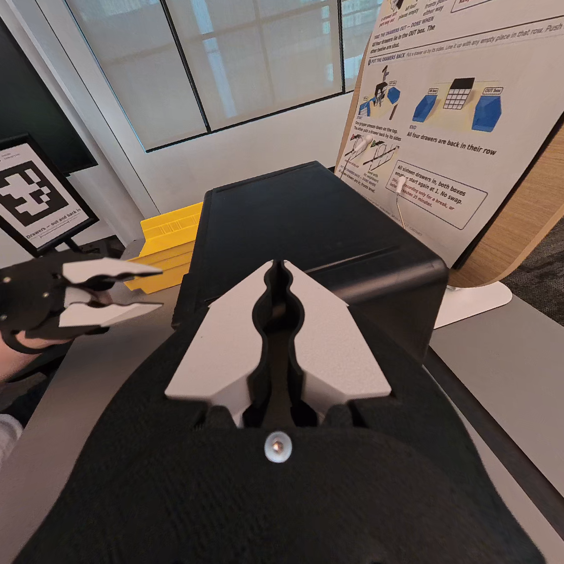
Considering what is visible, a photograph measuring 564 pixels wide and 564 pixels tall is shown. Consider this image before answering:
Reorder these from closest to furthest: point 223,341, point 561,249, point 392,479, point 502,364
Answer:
point 392,479
point 223,341
point 502,364
point 561,249

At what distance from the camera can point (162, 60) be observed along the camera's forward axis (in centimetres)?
216.2

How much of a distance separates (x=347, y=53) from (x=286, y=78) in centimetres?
67.4

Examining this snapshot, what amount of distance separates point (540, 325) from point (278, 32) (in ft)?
10.278

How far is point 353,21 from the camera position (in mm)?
2321

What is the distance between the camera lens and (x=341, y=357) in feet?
0.245

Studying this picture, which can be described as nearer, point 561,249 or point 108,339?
point 108,339

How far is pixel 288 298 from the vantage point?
0.105m

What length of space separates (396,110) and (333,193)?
16.3 centimetres

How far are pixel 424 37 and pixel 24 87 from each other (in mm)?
1583

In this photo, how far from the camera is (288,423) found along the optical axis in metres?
0.216

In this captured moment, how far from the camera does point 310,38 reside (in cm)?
232.6

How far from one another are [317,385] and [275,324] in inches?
2.73

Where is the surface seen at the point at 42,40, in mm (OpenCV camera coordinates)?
(-1797, -1814, 1775)

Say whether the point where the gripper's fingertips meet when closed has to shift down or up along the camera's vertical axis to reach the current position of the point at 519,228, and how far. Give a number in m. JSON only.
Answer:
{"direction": "up", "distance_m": 0.027}

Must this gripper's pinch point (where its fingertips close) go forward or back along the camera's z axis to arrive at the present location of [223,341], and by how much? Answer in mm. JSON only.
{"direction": "back", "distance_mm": 73}

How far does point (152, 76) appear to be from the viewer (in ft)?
7.225

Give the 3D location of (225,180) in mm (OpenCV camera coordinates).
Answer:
(-664, -1198, 2793)

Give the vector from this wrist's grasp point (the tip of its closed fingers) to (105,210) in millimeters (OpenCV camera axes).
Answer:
(-1811, -721, 2274)

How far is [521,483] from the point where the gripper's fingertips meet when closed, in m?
0.289

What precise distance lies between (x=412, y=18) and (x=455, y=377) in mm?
405

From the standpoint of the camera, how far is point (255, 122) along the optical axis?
255.1 centimetres

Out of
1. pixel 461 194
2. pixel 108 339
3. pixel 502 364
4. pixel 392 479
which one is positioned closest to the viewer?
pixel 392 479

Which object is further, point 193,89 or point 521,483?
point 193,89

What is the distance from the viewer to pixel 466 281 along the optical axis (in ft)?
0.706

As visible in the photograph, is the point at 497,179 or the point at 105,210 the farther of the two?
the point at 105,210

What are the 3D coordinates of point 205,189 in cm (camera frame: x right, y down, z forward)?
(-90.6, -109.6, 279.0)
